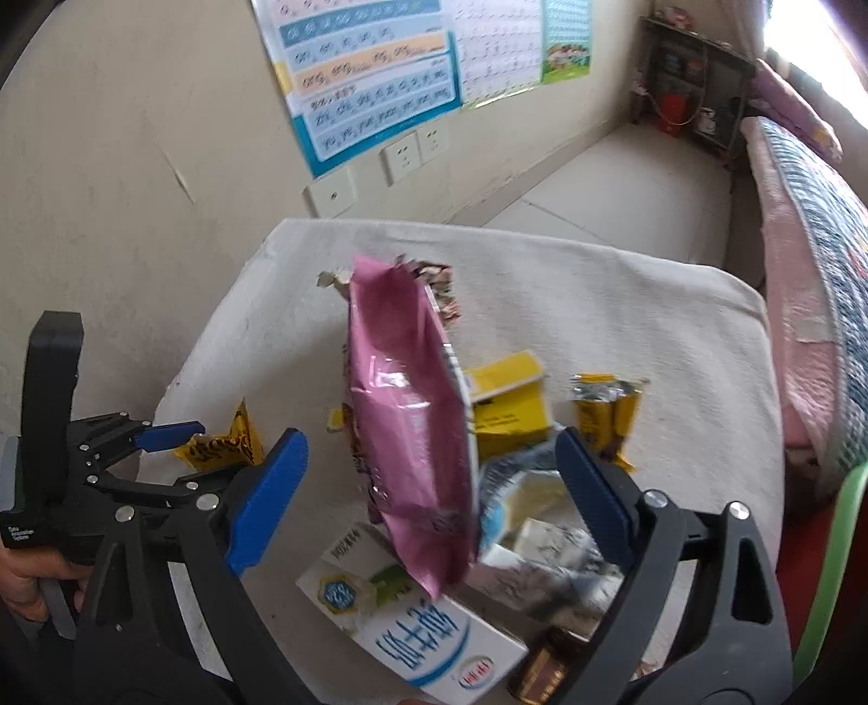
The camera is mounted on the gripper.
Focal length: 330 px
To grasp the pink packet near x=408, y=392, the gripper must open about 4 cm.
Seen from the camera, the pink packet near x=408, y=392 lies at a depth of 13 cm.
